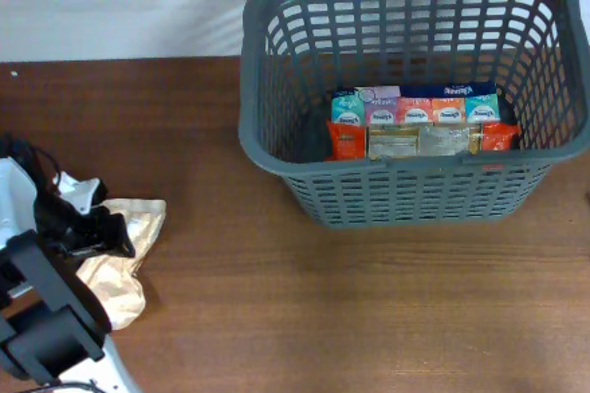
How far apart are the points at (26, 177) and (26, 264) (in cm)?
18.9
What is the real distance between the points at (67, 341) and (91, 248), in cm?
29.6
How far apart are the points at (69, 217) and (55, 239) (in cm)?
3.5
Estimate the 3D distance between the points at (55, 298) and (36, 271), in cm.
3.0
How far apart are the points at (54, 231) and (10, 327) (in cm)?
27.7
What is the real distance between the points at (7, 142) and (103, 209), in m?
0.18
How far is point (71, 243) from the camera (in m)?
0.84
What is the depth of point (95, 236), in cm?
85.2
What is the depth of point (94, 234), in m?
0.85
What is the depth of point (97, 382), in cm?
60.6
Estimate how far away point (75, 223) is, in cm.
83.0
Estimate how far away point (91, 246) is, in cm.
84.6
